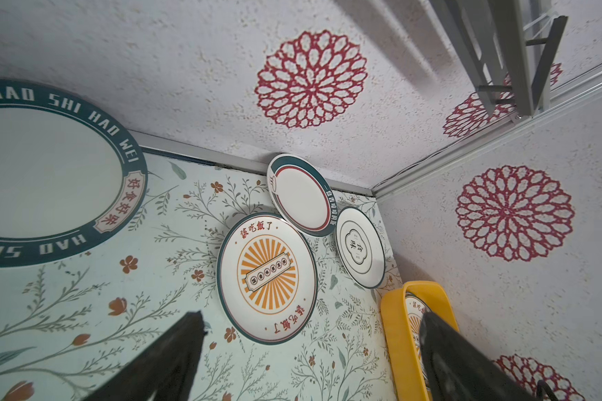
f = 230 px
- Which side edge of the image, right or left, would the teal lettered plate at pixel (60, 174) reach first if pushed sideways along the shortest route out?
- left
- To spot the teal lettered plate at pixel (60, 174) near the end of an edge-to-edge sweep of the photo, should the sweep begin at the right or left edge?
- right
